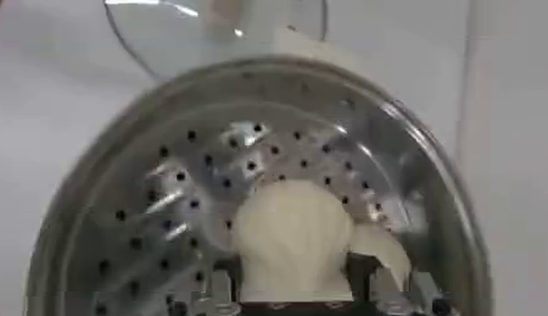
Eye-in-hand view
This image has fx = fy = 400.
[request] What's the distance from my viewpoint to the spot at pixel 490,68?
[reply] 573 mm.
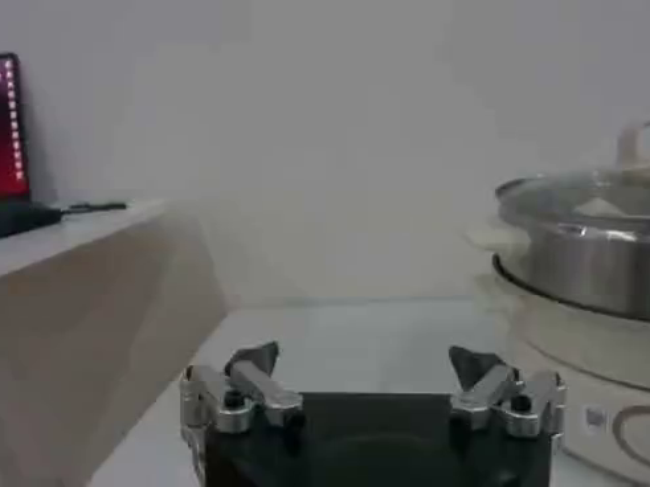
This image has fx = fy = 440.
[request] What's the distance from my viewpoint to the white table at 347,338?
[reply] 626 mm.
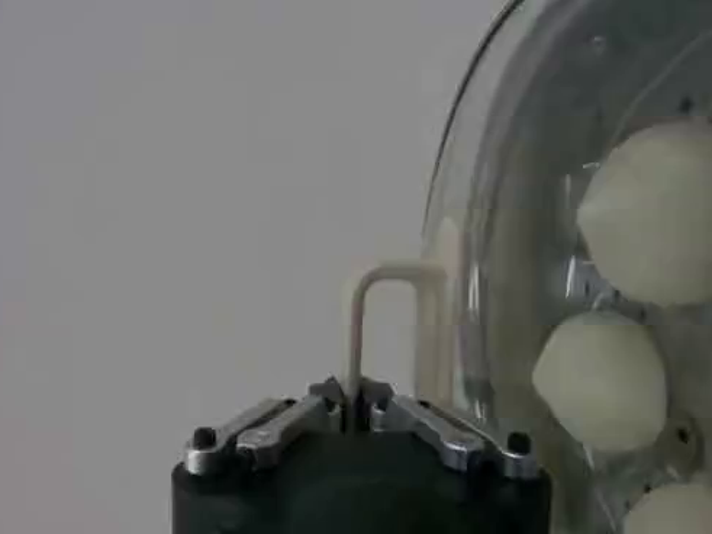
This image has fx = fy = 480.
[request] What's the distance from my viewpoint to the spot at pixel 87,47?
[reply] 432 mm.
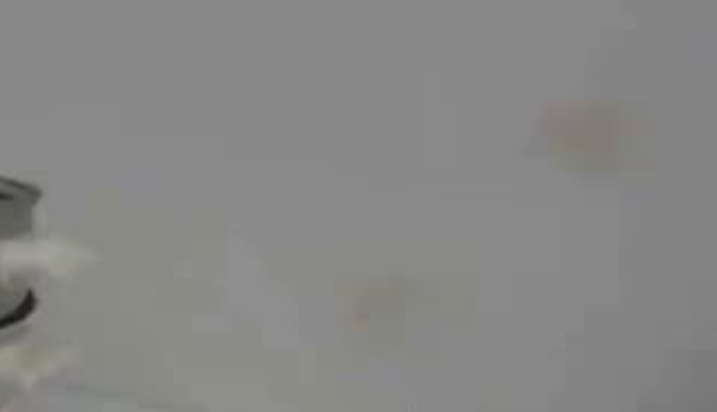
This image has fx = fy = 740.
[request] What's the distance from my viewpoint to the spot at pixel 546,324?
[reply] 680 mm.
